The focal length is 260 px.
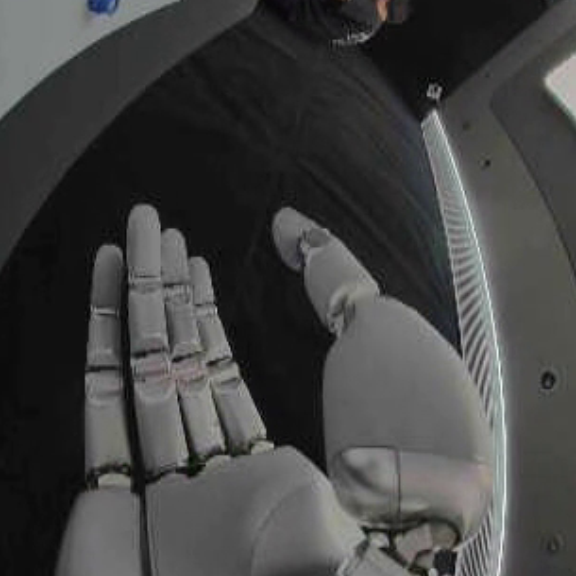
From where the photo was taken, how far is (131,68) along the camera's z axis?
241mm

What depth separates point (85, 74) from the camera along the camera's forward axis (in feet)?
0.55

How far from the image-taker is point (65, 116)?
168 mm

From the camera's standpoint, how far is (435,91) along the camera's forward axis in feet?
8.40

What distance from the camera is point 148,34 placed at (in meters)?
0.23
